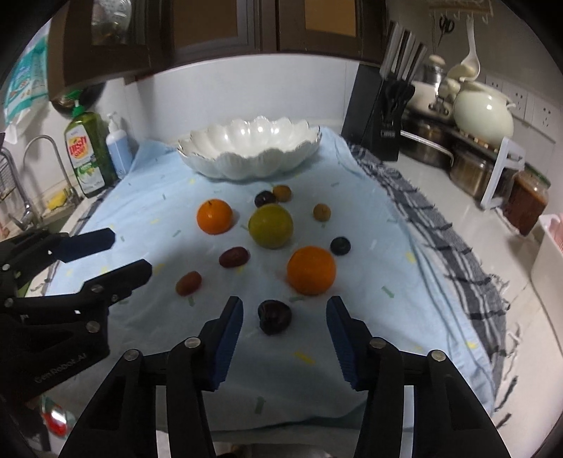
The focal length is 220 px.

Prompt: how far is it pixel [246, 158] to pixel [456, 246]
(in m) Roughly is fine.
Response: around 0.32 m

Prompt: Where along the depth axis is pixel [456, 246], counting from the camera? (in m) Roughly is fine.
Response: around 0.23 m

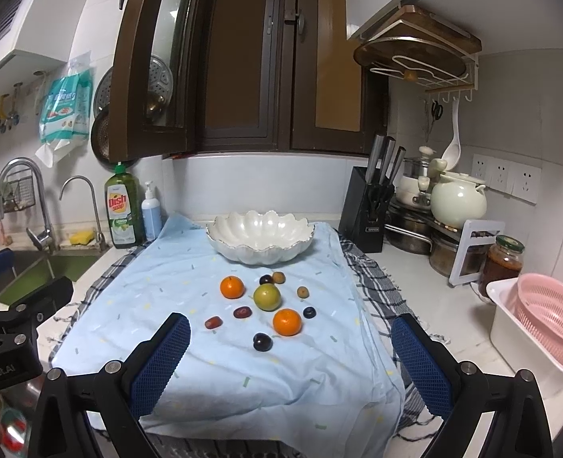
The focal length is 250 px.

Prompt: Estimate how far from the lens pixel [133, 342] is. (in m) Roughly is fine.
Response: around 0.30 m

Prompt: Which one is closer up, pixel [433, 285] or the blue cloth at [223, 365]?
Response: the blue cloth at [223, 365]

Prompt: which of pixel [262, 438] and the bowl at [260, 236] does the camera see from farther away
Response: the bowl at [260, 236]

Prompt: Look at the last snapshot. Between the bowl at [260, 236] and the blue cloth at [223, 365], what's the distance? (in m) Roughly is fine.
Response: around 0.46 m

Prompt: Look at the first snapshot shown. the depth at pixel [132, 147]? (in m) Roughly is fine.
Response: around 0.44 m

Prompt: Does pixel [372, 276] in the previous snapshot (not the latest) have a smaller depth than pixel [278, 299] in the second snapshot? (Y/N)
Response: Y

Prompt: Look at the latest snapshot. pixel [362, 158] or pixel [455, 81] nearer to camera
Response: pixel [455, 81]

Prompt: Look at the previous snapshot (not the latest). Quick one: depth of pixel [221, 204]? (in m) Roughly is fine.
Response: around 0.25 m

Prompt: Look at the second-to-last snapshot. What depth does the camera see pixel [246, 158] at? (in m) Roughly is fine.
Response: around 0.29 m

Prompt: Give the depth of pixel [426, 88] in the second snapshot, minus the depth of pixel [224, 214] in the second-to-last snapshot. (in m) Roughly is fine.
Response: 0.35 m

